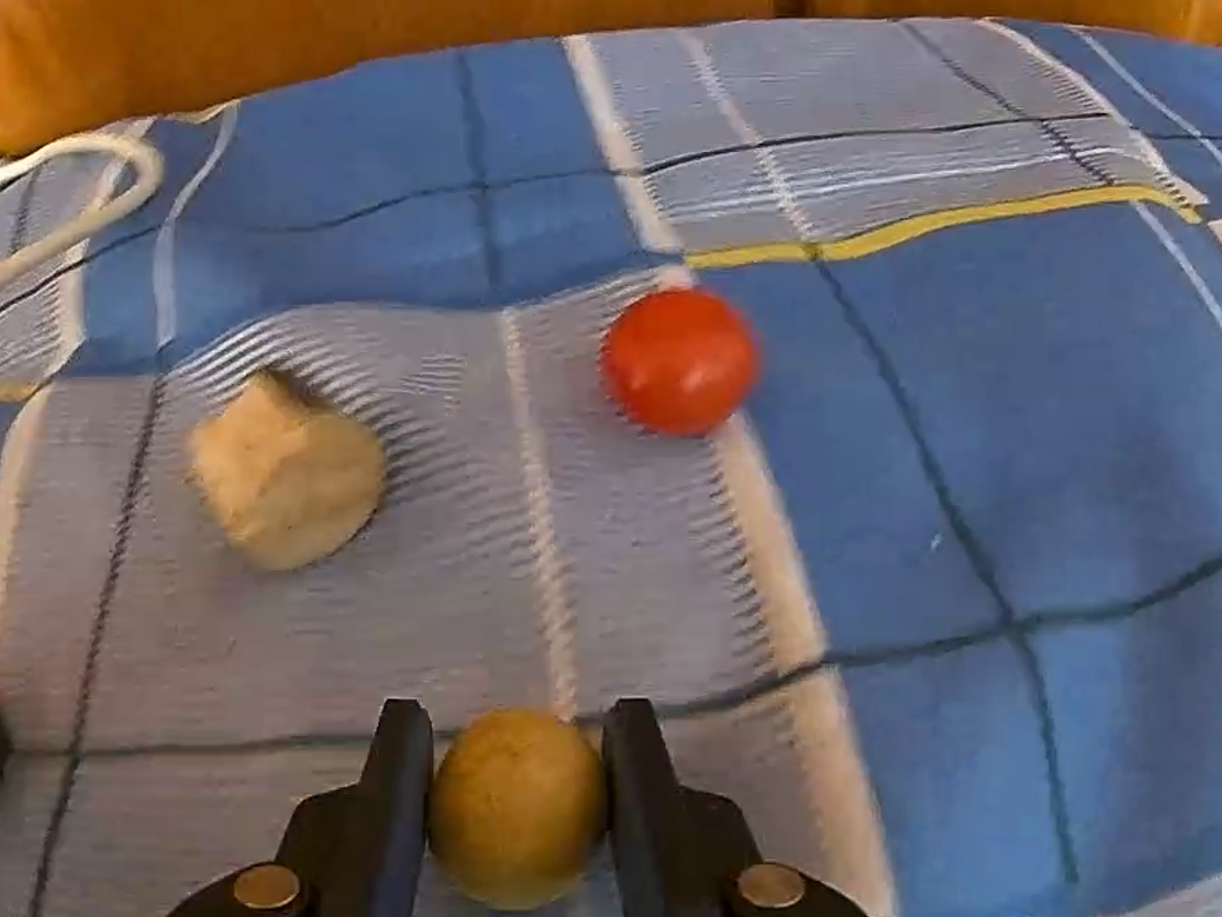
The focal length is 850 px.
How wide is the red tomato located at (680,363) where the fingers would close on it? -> Approx. 2.9 cm
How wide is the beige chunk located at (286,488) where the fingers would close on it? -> Approx. 3.5 cm
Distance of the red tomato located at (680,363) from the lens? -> Approx. 15.0 cm
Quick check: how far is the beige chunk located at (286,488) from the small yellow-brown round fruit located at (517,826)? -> Approx. 7.3 cm
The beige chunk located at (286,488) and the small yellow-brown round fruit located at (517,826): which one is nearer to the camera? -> The small yellow-brown round fruit
